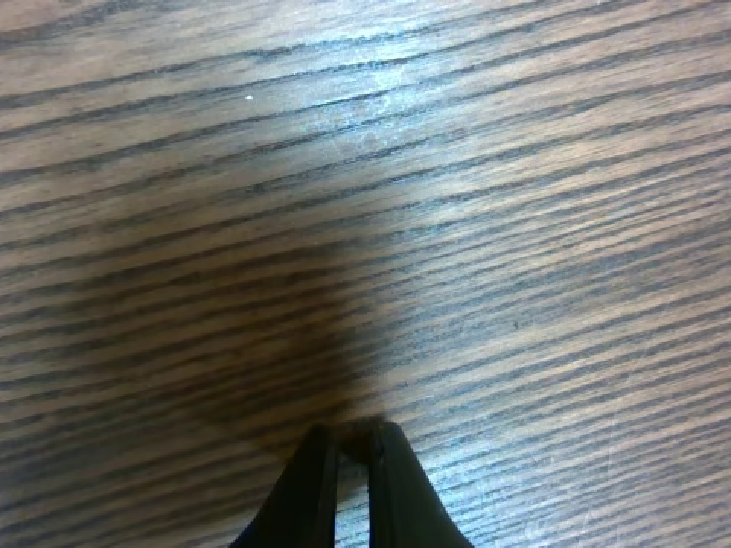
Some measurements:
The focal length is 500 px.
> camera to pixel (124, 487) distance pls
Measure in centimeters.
9.2 cm
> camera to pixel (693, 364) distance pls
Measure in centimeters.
10.6 cm
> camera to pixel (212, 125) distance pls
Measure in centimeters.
8.6 cm
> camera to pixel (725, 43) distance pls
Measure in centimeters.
9.7 cm
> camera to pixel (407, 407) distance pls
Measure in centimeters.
9.8 cm
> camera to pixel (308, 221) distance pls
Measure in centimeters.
9.0 cm
